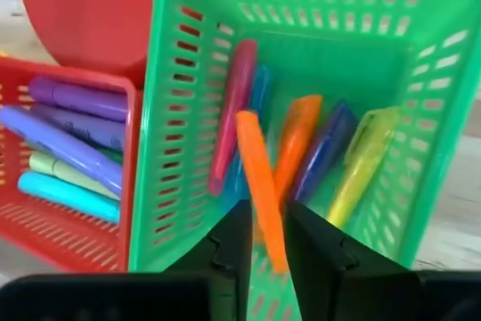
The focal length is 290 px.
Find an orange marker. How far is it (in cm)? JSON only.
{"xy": [301, 120], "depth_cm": 14.0}
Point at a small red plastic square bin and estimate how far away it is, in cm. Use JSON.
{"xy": [81, 243], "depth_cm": 18.3}
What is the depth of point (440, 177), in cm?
8.5
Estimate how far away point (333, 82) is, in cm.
14.2
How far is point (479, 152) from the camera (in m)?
0.13
